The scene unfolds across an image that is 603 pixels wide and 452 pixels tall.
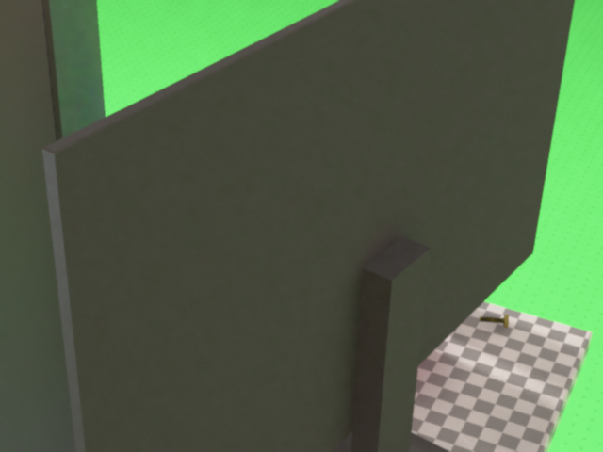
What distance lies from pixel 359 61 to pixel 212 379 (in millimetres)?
222

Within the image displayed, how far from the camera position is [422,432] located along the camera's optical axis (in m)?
1.085

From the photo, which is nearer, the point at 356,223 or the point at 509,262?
the point at 356,223

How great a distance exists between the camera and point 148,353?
63.6 centimetres

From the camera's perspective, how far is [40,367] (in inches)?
28.12

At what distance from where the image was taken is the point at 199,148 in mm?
609

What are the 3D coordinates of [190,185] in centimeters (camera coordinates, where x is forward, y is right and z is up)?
(61.4, -6.1, 2.2)

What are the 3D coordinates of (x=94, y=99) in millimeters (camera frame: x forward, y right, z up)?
(865, -159, 98)

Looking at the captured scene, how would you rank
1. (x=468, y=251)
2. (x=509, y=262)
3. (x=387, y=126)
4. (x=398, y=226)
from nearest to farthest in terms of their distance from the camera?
(x=387, y=126) → (x=398, y=226) → (x=468, y=251) → (x=509, y=262)

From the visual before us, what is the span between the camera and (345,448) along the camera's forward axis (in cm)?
104.9

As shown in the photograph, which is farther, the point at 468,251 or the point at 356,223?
the point at 468,251

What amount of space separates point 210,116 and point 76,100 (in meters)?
0.150

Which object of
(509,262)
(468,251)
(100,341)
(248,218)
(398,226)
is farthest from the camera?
(509,262)

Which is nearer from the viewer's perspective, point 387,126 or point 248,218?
point 248,218

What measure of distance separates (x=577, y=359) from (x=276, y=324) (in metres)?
0.541

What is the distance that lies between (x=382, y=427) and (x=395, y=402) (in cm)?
2.2

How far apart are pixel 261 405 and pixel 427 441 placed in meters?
0.336

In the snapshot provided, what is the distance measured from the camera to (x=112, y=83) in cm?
334.7

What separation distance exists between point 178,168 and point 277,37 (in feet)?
0.327

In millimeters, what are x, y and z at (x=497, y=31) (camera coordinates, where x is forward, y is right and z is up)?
(883, 154, 153)

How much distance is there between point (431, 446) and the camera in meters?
1.055

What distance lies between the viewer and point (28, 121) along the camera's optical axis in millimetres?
622

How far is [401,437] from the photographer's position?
936mm
